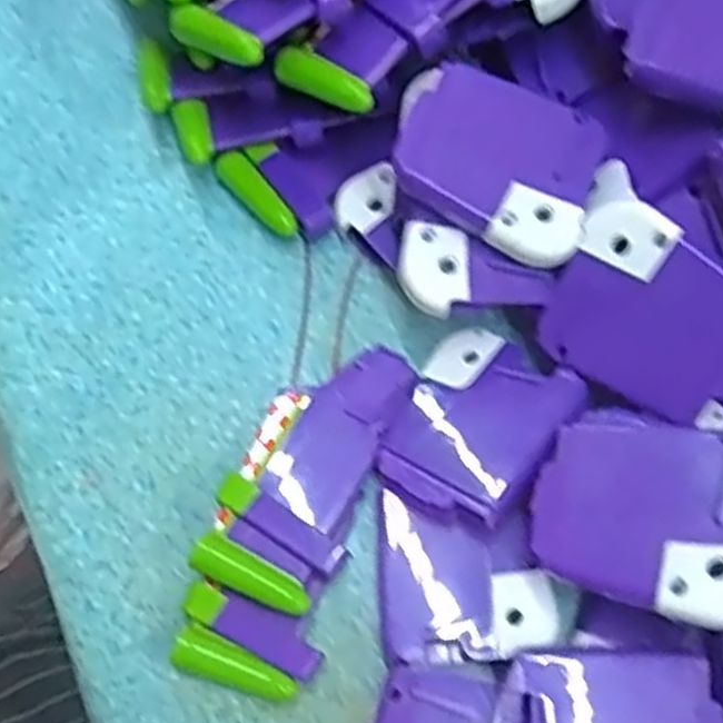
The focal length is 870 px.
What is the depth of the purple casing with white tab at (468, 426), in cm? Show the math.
Endpoints: (515, 347), (421, 504)
True span ≈ 5.7 cm
Apparent span = sqrt((515 - 421)^2 + (504 - 347)^2) = 183 px
Depth = focal length * true span / apparent span = 870 * 5.7 / 183 = 27.1 cm
